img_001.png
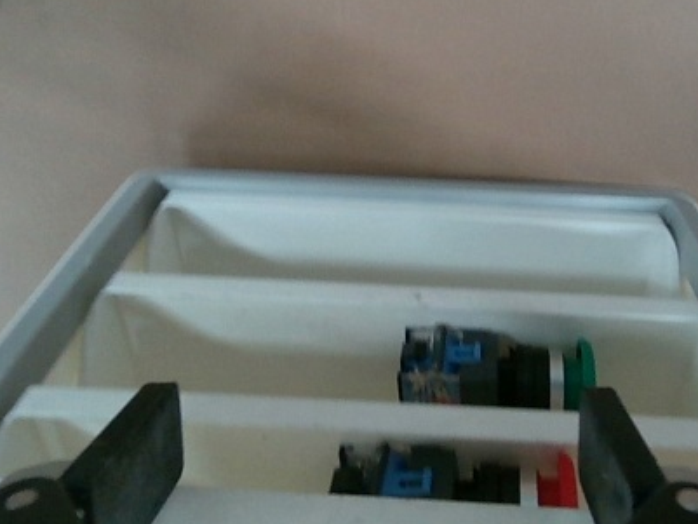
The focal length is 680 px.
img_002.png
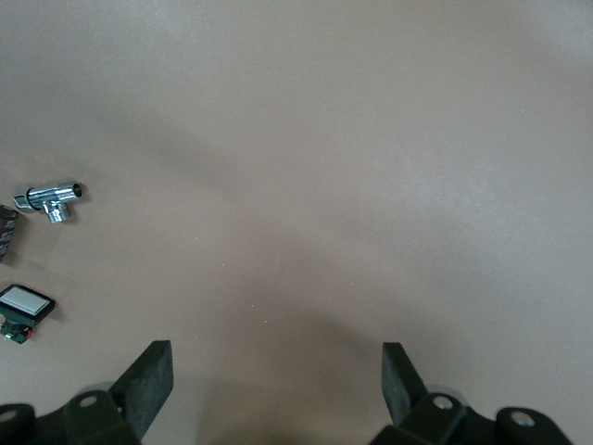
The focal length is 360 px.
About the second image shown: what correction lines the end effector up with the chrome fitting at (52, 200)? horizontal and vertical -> 23.9 cm left, 7.1 cm up
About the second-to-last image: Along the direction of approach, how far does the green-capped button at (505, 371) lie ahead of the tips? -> 10.3 cm
